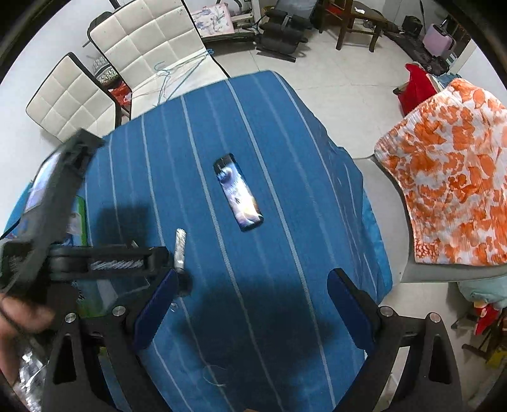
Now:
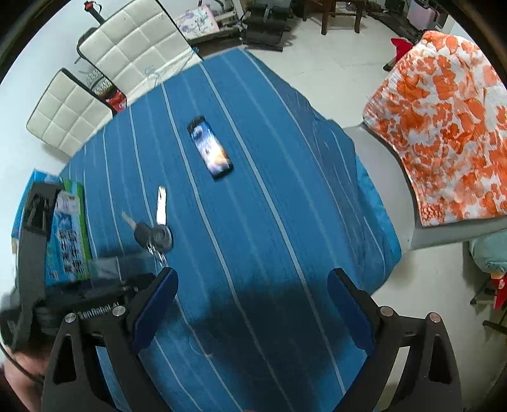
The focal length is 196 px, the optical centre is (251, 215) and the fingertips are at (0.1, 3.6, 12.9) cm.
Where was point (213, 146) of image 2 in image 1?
[242, 193]
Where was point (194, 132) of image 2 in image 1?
[221, 173]
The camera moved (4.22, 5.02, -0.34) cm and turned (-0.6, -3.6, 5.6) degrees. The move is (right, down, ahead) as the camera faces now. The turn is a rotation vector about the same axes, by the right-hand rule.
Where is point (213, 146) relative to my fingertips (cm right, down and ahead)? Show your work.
Same point in image 1: (242, 193)
Lens distortion: too large to triangulate
Depth by eye ≈ 19.1 cm
Right of the camera ≈ -4.0 cm
Down from the camera ≈ -7.2 cm
From the fingertips = (right, down, depth) - fingertips = (-4.0, -7.2, 19.1) - (0.1, 3.6, 12.9) = (-4.1, -10.8, 6.2) cm
Between the fingers? no
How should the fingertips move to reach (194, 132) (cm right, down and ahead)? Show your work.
Same point in image 1: (221, 173)
Lens distortion: too large to triangulate
Depth by eye ≈ 19.8 cm
Right of the camera ≈ -6.4 cm
Down from the camera ≈ -9.2 cm
From the fingertips = (right, down, depth) - fingertips = (-6.4, -9.2, 19.8) - (0.1, 3.6, 12.9) = (-6.5, -12.8, 6.9) cm
Between the fingers? no
